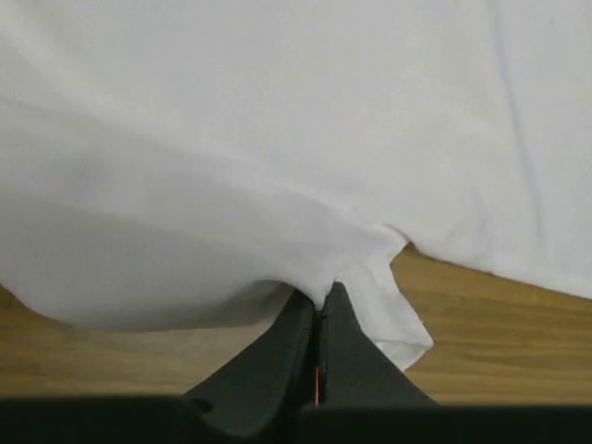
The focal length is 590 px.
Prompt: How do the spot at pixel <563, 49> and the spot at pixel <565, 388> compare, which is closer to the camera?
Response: spot at pixel <563, 49>

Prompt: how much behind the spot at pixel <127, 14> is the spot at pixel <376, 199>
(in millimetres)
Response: 52

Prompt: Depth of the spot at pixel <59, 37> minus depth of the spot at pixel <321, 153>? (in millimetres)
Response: -46

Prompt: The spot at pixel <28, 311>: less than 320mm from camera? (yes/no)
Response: Yes

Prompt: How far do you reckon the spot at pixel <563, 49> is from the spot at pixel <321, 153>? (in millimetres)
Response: 150

